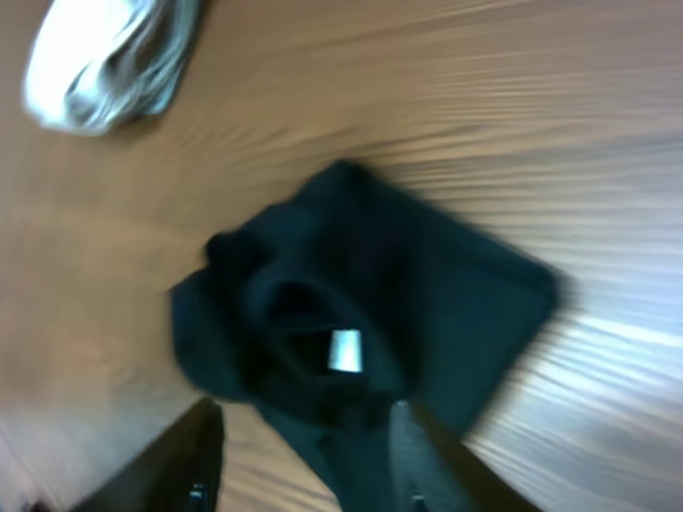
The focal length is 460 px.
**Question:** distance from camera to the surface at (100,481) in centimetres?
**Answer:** 48.1 cm

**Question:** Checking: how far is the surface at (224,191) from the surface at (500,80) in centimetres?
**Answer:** 28.1 cm

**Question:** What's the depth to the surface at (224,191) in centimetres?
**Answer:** 47.8 cm

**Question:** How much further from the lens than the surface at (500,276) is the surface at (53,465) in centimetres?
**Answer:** 23.1 cm

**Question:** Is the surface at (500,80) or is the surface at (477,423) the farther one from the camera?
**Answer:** the surface at (500,80)

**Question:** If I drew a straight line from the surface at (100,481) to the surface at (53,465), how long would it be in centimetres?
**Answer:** 10.6 cm

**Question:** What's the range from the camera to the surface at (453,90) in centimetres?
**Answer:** 36.0 cm

